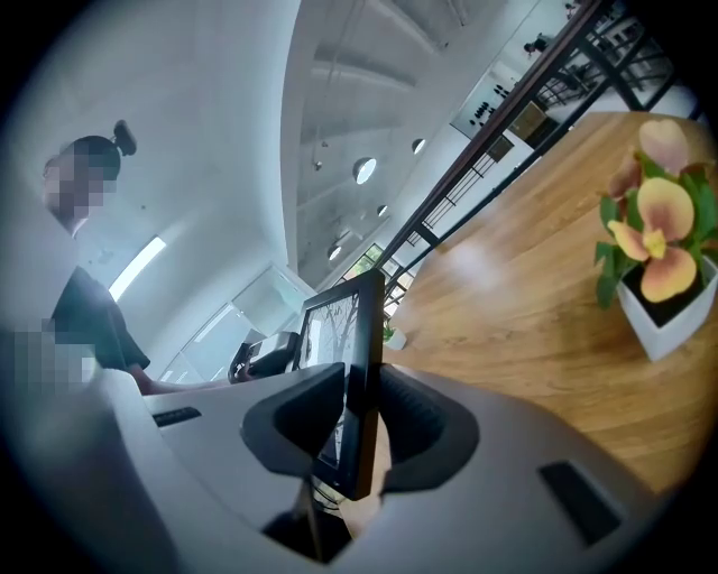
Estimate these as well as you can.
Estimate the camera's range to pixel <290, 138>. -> 1025 mm
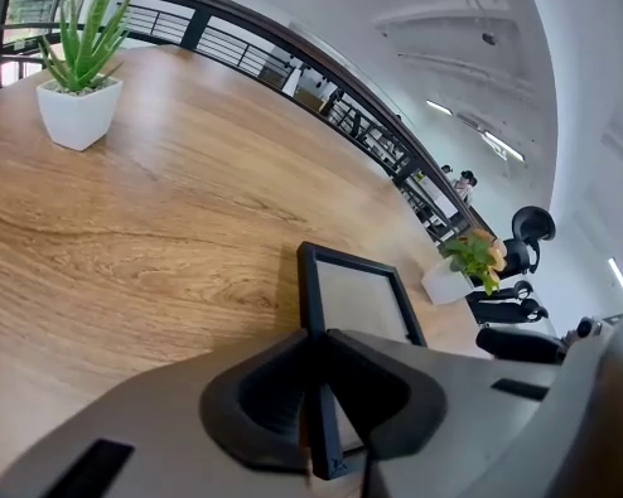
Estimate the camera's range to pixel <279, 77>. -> 3796 mm
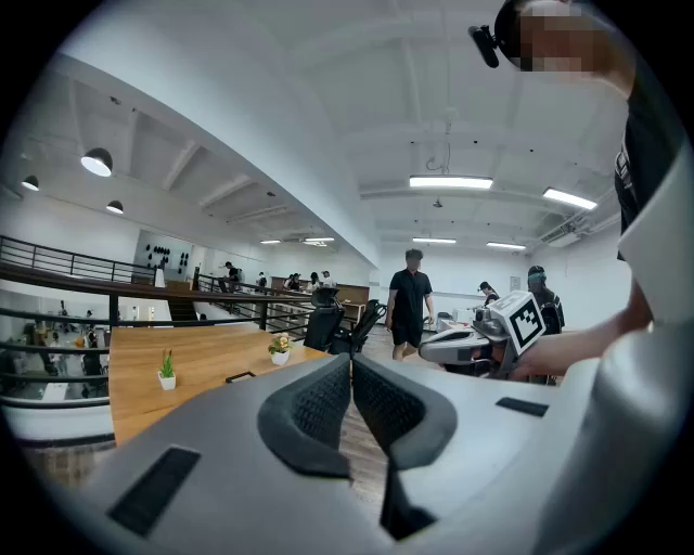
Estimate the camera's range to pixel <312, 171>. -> 1964 mm
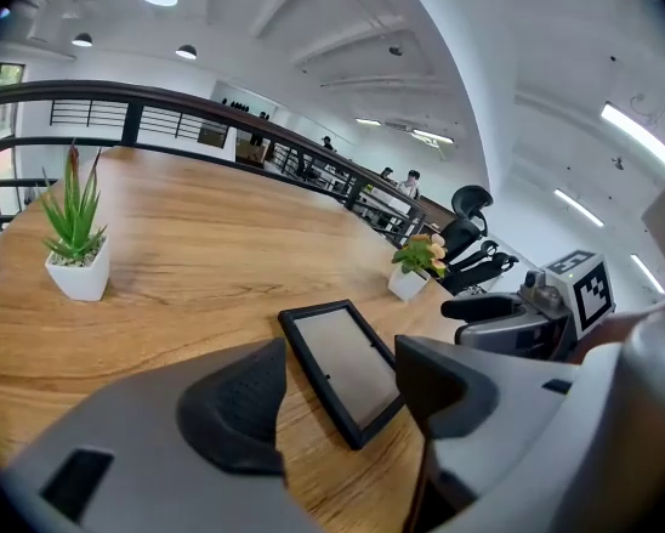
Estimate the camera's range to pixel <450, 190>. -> 4029 mm
